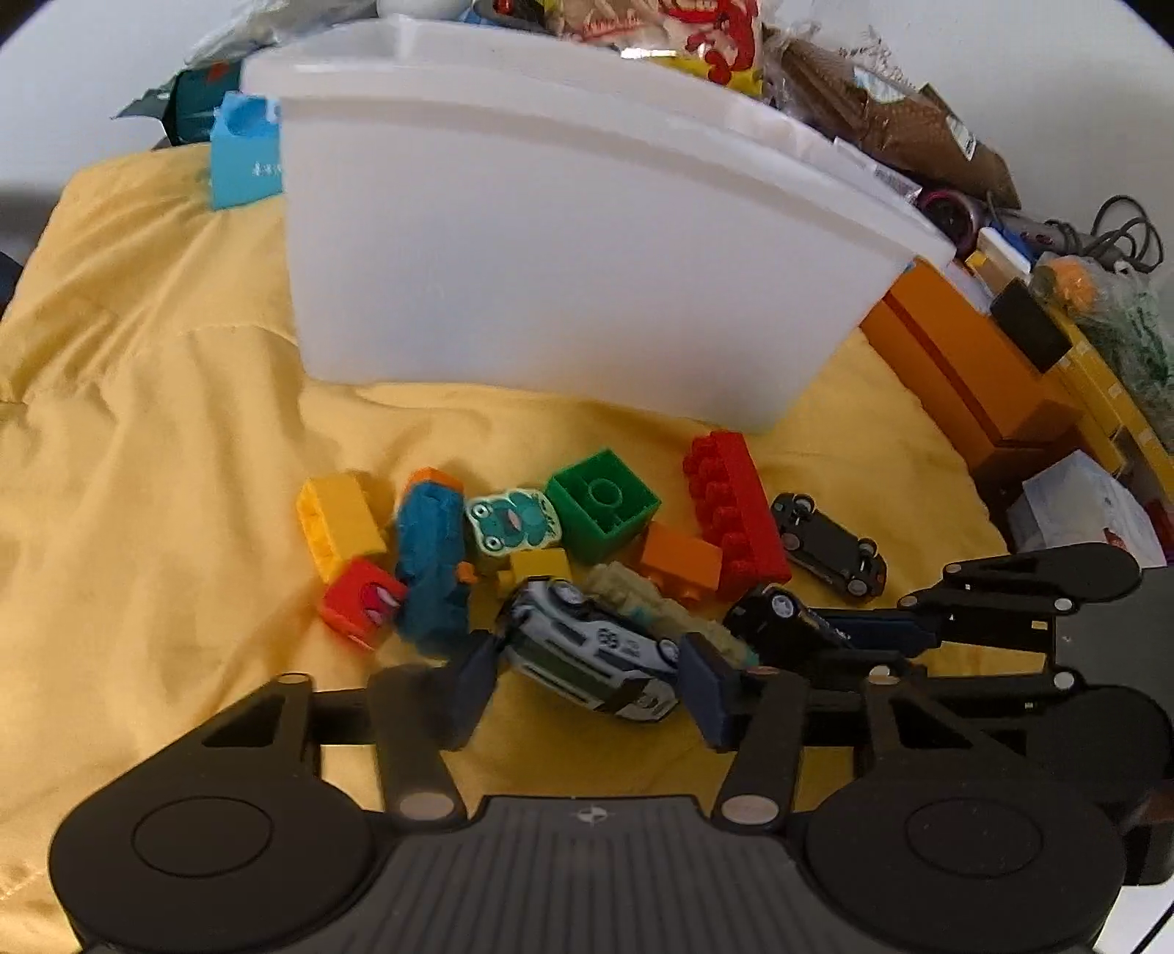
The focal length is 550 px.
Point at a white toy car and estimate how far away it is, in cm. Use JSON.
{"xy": [594, 649], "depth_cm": 14.7}
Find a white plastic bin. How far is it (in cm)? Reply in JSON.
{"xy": [557, 243], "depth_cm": 16.7}
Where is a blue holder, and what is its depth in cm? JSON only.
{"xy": [245, 150], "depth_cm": 23.1}
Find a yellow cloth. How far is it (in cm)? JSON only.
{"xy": [161, 439], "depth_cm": 16.1}
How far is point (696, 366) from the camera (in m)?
0.223
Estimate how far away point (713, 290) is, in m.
0.189
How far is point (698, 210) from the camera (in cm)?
15.7
